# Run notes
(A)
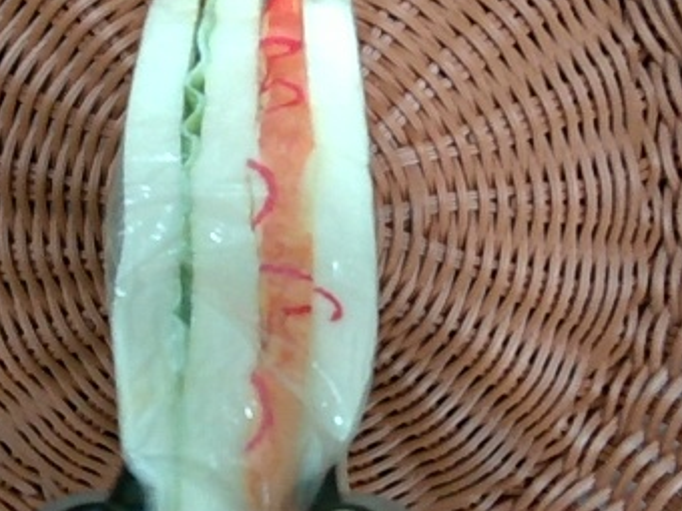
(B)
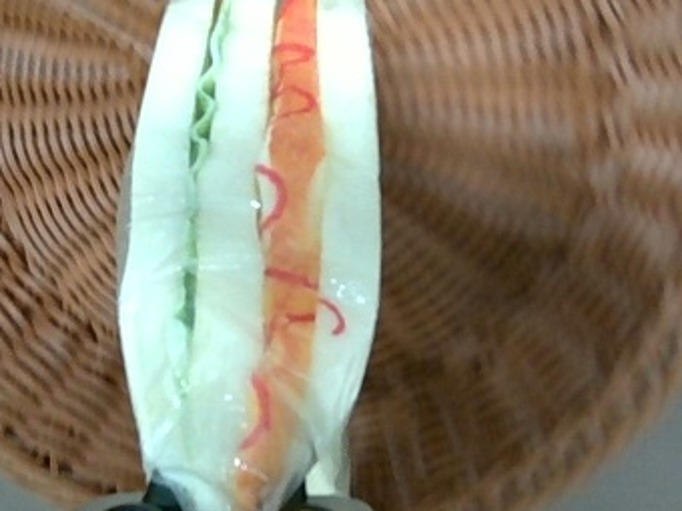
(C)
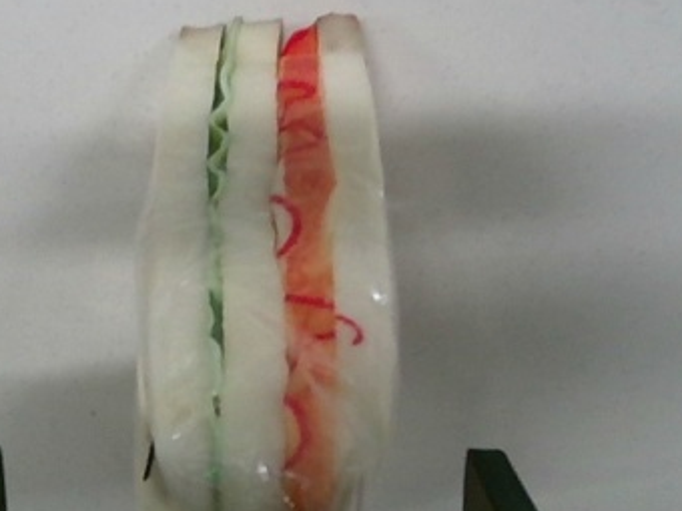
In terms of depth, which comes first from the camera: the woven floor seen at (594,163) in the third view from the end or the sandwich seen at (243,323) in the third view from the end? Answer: The sandwich is nearer the lens.
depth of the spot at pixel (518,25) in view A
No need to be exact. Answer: Close to 0.21 meters.
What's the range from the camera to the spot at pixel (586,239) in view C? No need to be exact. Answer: Looks like 0.23 meters.
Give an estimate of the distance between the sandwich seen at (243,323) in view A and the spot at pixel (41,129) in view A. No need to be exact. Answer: That's roughly 0.11 meters.
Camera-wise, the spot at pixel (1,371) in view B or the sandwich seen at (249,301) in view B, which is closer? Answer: The sandwich seen at (249,301) in view B, by the look of it.
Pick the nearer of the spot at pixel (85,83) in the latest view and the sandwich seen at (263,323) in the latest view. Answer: It looks like the sandwich seen at (263,323) in the latest view is nearer.
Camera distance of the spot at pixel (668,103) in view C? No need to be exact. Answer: Somewhere near 0.22 meters.
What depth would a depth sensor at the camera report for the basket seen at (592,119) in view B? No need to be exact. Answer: Roughly 0.24 meters.
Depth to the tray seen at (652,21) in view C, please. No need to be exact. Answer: 0.21 meters.
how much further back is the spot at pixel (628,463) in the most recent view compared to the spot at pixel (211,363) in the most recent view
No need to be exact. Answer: by 0.11 meters
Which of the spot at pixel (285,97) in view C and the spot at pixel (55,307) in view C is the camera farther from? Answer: The spot at pixel (55,307) in view C, it's more distant.
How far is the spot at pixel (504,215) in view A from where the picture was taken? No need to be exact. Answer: The spot at pixel (504,215) in view A sits about 0.22 meters away.
